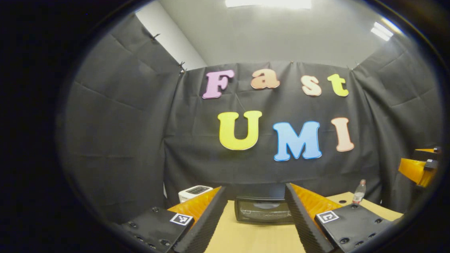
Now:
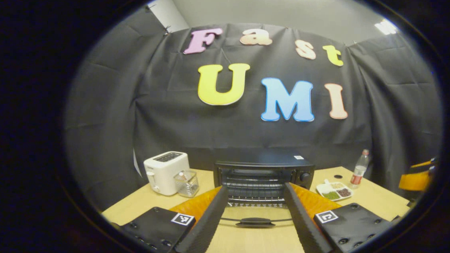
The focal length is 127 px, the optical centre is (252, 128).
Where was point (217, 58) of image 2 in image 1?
[233, 104]
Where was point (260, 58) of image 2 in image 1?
[270, 102]
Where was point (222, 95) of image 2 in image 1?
[240, 141]
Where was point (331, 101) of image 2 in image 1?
[337, 135]
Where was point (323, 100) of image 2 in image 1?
[329, 135]
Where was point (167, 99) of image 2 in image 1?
[193, 141]
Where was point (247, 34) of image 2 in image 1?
[256, 76]
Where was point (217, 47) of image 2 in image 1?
[231, 92]
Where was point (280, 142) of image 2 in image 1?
[292, 177]
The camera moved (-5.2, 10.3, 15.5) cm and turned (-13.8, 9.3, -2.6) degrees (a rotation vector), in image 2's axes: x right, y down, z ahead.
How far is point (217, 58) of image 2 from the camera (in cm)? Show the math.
Same point in image 1: (233, 104)
Lens distortion: too large to triangulate
Depth by eye ≈ 77.7 cm
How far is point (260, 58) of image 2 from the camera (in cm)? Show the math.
Same point in image 1: (270, 102)
Lens distortion: too large to triangulate
Depth by eye ≈ 79.6 cm
